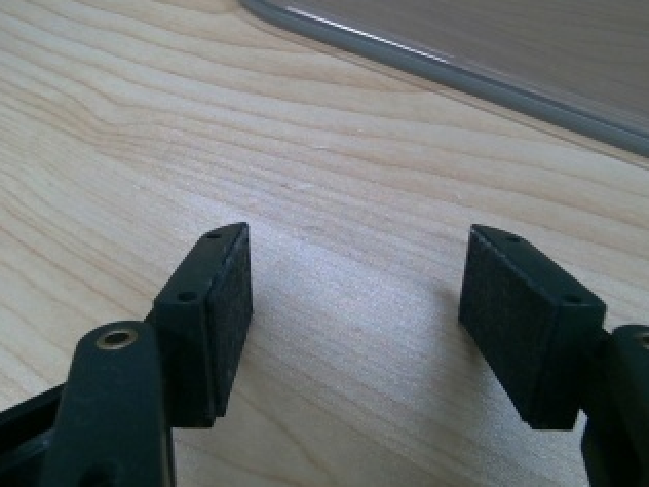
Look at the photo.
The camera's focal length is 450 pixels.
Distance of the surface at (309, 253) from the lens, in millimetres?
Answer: Around 115 mm.
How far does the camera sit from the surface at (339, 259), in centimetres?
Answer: 11.4 cm from the camera.
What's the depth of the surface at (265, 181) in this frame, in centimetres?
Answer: Looks like 12.6 cm.
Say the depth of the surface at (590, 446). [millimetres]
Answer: I'd say 65 mm.
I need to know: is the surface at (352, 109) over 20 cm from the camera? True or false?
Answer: False.
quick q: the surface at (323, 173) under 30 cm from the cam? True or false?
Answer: True.
